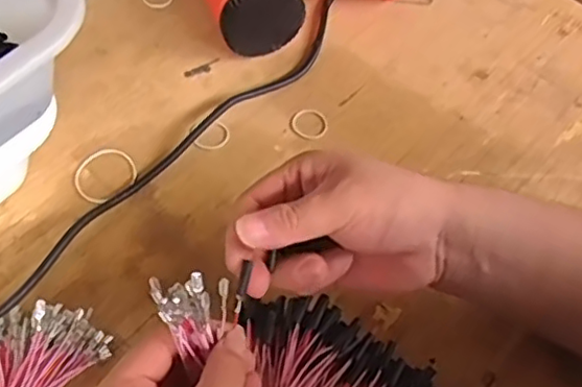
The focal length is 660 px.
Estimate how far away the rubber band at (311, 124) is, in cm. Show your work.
Opposite edges: (289, 124), (328, 124)
Real size ~ 3.1 cm
Size in pixels = 328 - 289 = 39 px
Depth = focal length * real size / size in pixels = 660 * 3.1 / 39 = 52.5 cm
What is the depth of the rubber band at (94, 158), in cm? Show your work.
Opposite edges: (76, 192), (129, 155)
Real size ~ 4.8 cm
Size in pixels = sqrt((129 - 76)**2 + (192 - 155)**2) = 65 px
Depth = focal length * real size / size in pixels = 660 * 4.8 / 65 = 48.7 cm
